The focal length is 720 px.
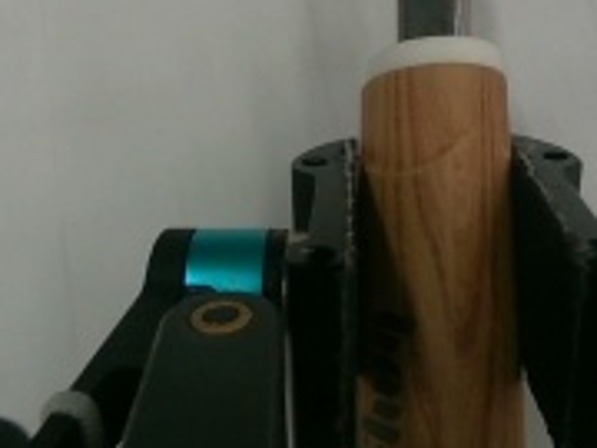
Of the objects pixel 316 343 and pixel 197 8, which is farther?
pixel 197 8

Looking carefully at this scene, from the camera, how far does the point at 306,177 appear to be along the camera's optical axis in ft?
0.288

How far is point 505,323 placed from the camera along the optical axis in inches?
3.08

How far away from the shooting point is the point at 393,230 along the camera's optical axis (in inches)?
3.18

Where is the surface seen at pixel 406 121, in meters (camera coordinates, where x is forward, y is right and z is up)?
(0.082, 0.013, 0.012)

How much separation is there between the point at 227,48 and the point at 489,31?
45 millimetres

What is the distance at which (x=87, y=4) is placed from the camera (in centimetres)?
13.1

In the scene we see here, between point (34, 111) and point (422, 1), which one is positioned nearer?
point (422, 1)

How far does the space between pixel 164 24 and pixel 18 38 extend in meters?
0.027

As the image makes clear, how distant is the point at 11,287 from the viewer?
12.1 centimetres

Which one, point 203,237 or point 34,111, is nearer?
point 203,237

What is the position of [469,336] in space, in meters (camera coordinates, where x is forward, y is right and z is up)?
(0.077, 0.018, -0.012)

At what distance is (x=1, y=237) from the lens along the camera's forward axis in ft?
0.405

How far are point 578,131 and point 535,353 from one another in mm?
52

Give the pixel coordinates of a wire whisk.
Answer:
(442,323)

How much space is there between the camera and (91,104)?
0.127 m

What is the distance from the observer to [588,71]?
0.376ft
